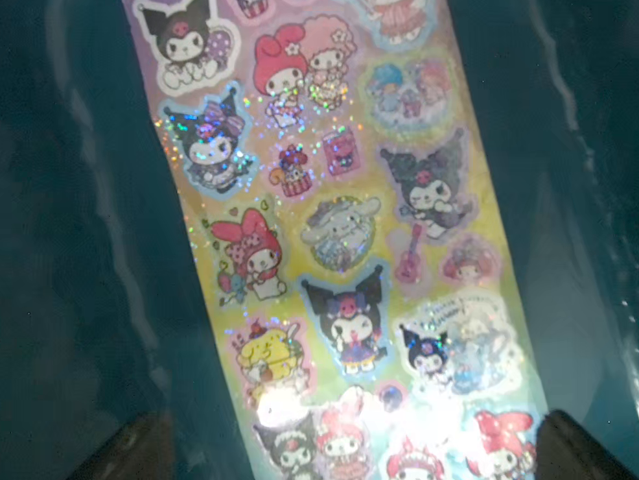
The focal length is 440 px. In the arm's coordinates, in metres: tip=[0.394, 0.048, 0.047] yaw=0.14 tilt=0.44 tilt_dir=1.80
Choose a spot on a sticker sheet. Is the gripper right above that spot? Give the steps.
Sticker sheet: at (306, 83)
Going straight down, the gripper lands at: (358, 375)
Offset right in the image: about -0.016 m
Offset up in the image: about 0.076 m
Image right, in the arm's axes = (cos(yaw), sin(yaw)) = (cos(0.14), sin(0.14)) = (0.990, 0.140)
Image up, in the arm's axes = (-sin(yaw), cos(yaw)) = (-0.140, 0.990)
Move = offset right * image right + offset up * image up = -0.016 * (0.990, 0.140) + 0.076 * (-0.140, 0.990) = (-0.026, 0.073) m
Goal = tip + move = (0.394, 0.048) + (-0.026, 0.073) = (0.368, 0.121) m
Length of the move = sqrt((-0.026)^2 + 0.073^2) = 0.077 m
Lined up (within 0.02 m)? 0.077 >= 0.02, so no
